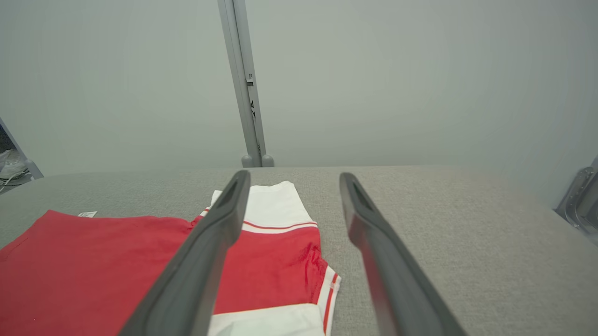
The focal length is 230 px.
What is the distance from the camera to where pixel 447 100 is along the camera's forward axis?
607 mm

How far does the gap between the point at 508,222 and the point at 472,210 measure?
0.04 metres

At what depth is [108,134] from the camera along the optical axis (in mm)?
801

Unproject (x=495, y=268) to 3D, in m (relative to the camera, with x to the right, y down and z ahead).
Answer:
(0.212, 0.111, 0.235)

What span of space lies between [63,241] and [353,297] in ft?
1.26

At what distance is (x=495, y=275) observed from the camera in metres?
0.23

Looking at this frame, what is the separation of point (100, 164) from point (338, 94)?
94.3 cm

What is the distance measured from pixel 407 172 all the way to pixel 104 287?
0.47 m

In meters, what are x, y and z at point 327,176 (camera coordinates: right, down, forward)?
(0.055, 0.021, 0.423)

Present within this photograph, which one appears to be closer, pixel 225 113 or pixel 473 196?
pixel 473 196

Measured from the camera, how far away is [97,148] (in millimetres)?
839

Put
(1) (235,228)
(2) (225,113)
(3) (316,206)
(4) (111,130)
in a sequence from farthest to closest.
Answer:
(4) (111,130) > (2) (225,113) > (3) (316,206) > (1) (235,228)

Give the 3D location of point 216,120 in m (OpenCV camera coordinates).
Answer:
(-0.256, -0.141, 0.722)

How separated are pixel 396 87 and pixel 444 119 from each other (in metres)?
0.17

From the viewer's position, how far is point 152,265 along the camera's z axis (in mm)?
258

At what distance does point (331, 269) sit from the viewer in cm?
23.0

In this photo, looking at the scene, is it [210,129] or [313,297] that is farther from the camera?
[210,129]

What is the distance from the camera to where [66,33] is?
63.6 centimetres

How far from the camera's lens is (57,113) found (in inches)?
30.78

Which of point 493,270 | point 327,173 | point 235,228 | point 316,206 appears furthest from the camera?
point 327,173

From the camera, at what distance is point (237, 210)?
3.35 inches

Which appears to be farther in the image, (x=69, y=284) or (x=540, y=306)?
(x=69, y=284)

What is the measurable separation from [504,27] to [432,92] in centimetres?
20.2
